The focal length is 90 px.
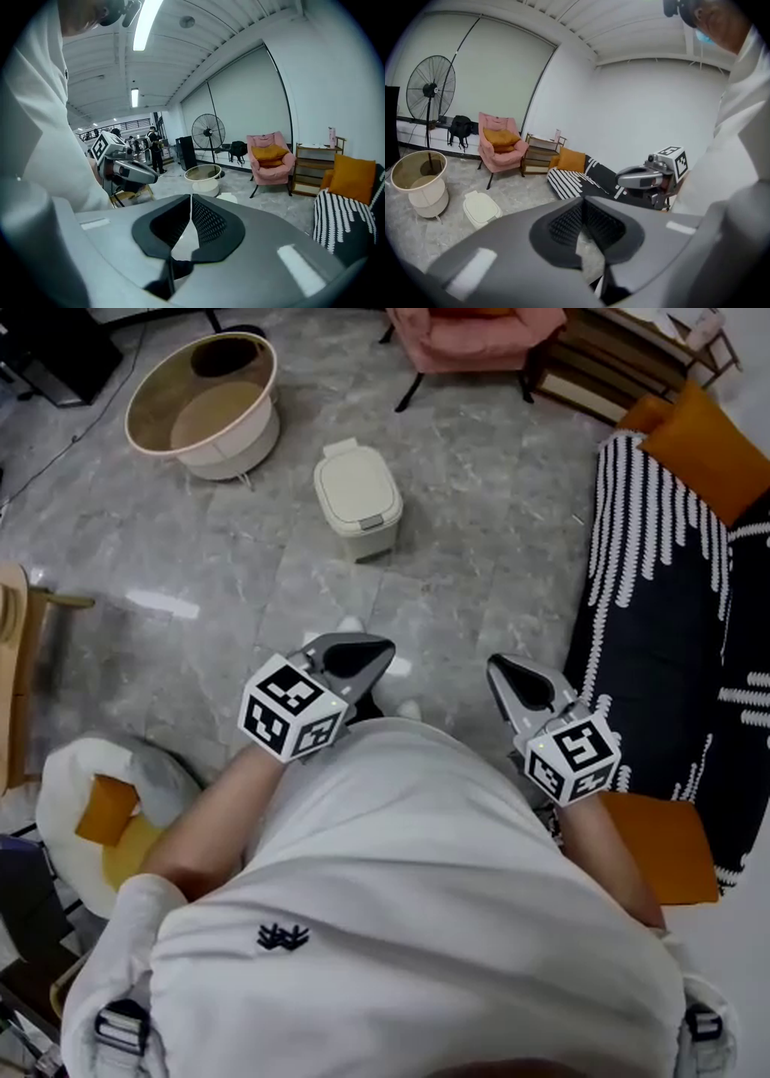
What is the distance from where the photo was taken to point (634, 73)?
1.181 meters

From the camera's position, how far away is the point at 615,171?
136.1cm

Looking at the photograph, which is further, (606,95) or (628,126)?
(606,95)

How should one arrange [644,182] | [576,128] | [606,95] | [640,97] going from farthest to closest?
[576,128], [606,95], [640,97], [644,182]

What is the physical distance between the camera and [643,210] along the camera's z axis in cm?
6.3

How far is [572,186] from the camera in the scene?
3.700 feet

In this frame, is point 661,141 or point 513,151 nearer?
point 661,141

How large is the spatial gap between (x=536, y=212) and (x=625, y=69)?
2.238m

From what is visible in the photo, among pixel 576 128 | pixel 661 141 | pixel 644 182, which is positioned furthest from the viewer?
pixel 576 128

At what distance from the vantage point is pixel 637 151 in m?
1.160

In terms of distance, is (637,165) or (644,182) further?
(637,165)

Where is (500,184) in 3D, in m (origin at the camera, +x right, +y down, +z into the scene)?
(-1.093, 0.424, 1.104)

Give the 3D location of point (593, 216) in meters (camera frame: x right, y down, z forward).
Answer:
(0.016, 0.067, 0.089)

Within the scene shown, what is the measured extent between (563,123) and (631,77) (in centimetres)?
155.5

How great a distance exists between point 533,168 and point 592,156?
1081 millimetres

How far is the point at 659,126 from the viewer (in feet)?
3.183

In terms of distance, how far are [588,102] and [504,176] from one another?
209.0 cm

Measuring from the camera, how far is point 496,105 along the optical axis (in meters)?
1.255

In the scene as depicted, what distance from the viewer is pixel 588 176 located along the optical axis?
1577mm

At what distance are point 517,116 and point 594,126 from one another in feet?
4.823

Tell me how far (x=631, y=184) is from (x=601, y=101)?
1.841 meters

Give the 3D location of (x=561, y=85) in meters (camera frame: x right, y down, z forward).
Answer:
(-0.316, -1.302, 1.550)

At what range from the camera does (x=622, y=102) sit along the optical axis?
4.433ft
